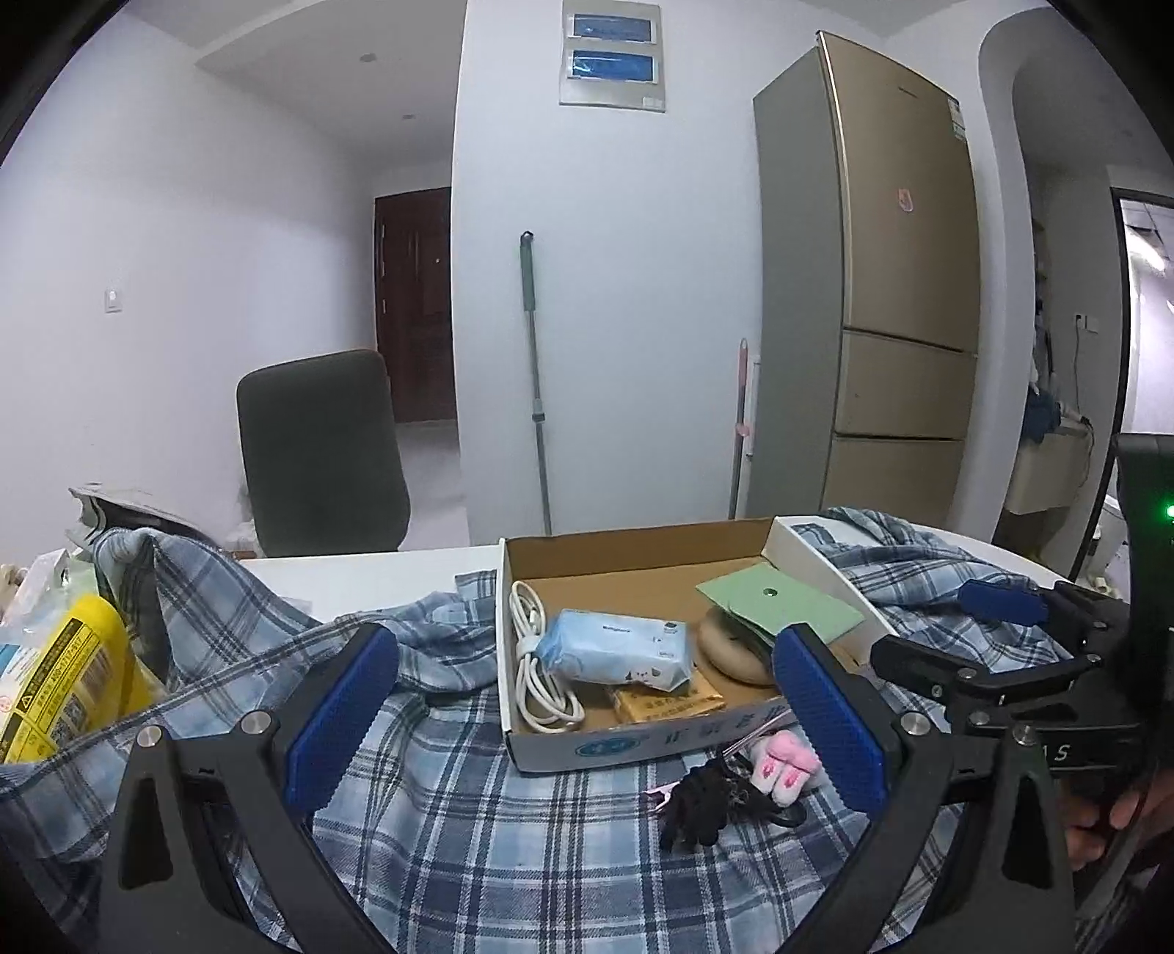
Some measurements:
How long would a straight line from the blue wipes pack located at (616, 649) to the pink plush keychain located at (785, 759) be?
It's about 10.6 centimeters.
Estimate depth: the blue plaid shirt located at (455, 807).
It's about 17.8 centimeters away.
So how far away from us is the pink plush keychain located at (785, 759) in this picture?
I'd say 17.3 centimeters.
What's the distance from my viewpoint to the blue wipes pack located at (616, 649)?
Maybe 22.7 centimeters.
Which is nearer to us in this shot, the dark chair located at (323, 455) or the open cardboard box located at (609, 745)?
The nearer one is the open cardboard box.
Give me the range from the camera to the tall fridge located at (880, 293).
Roughly 79.6 centimeters.
